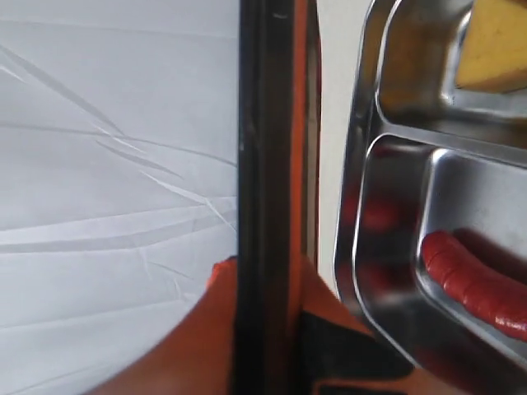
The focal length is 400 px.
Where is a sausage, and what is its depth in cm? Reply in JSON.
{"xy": [495, 298], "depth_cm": 20.3}
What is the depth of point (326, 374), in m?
0.063
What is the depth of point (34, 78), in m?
0.522
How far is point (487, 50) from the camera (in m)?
0.199
